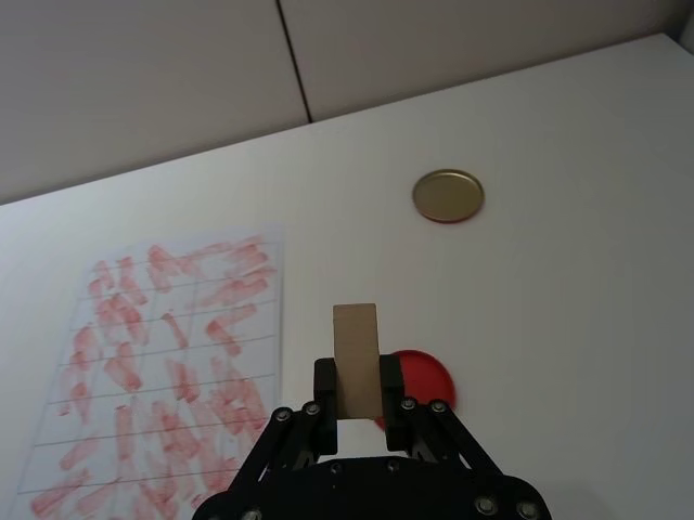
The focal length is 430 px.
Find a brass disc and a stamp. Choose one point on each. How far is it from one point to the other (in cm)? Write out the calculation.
Brass disc: at (449, 196), depth ≈ 40.3 cm
Stamp: at (357, 356), depth ≈ 16.8 cm
Difference across the image ≈ 13.6 cm
Depth difference = 40.3 − 16.8 = 23.5 cm
Total distance = √(difference across the image² + depth difference²) = √(13.6² + 23.5²) = 27.2 cm
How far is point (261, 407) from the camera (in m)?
0.32
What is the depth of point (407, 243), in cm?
38.3
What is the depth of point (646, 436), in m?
0.27
